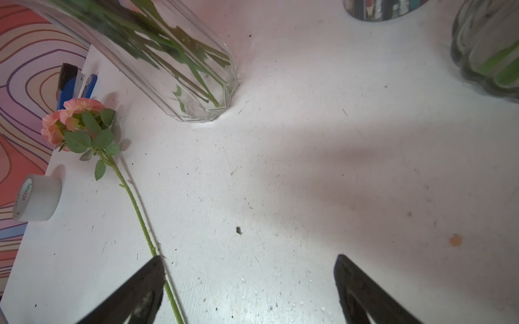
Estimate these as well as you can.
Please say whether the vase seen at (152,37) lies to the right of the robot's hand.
no
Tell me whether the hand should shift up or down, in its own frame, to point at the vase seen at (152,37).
up
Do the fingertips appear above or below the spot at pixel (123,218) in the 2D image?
below
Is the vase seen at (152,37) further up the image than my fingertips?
yes
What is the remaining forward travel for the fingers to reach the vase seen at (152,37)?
0.142 meters
